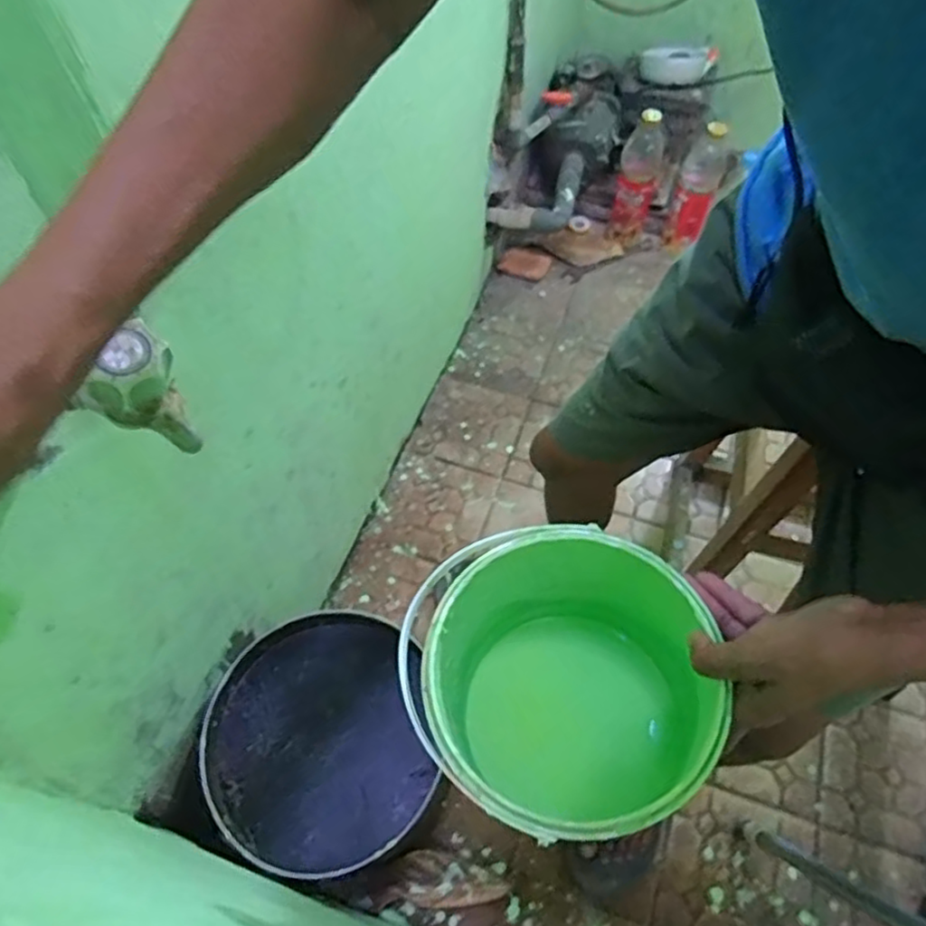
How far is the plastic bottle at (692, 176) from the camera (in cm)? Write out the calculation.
Opposite edges: (723, 122), (671, 246)
Physical span: about 29.4 cm
Span in pixels = sqrt((723 - 671)^2 + (246 - 122)^2) = 134 px
Focal length: about 660 px
Distance from the camera = focal length * physical span / span in pixels = 660 * 29.4 / 134 = 144.8 cm
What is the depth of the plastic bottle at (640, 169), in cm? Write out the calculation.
Opposite edges: (651, 108), (626, 247)
Physical span: about 31.5 cm
Span in pixels = sqrt((651 - 626)^2 + (247 - 108)^2) = 141 px
Distance from the camera = focal length * physical span / span in pixels = 660 * 31.5 / 141 = 147.4 cm
